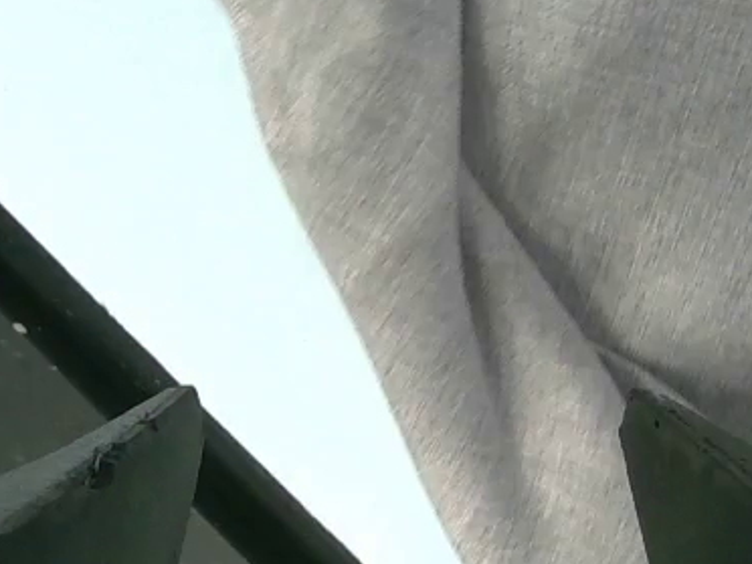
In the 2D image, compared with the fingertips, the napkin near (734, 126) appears higher.
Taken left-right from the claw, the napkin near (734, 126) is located 7.5 centimeters to the right.
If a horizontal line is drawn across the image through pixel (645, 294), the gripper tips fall below it.
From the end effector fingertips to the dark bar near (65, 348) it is 21.4 centimeters.
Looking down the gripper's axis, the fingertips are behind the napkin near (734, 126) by 6.5 centimeters.
